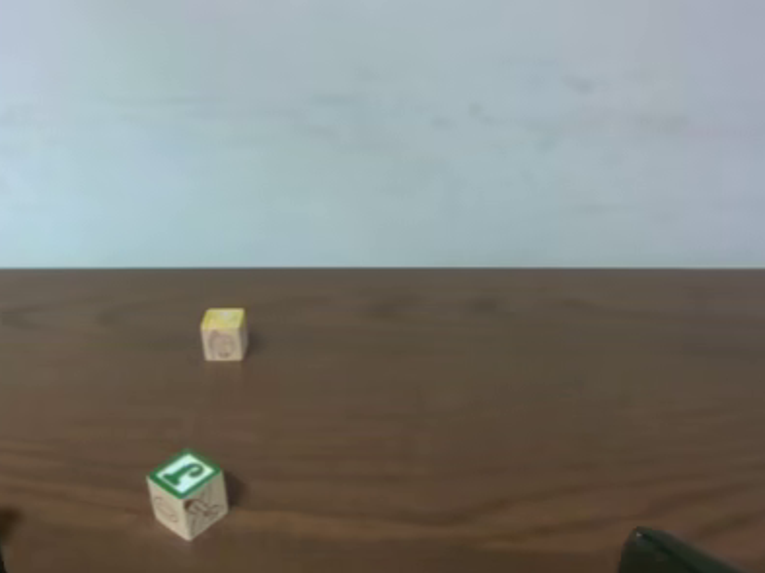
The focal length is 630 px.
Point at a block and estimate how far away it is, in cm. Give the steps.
Position in the image: (185, 484)
Edge pixels: (157, 514), (223, 473)
Size in pixels = sqrt((223 - 157)^2 + (514 - 473)^2) = 78 px
Physical size: about 4.2 cm
Distance from the camera = focal length * physical size / size in pixels = 630 * 4.2 / 78 = 33.9 cm
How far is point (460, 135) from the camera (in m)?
0.56
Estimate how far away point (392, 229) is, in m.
0.61
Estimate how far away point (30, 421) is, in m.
0.43
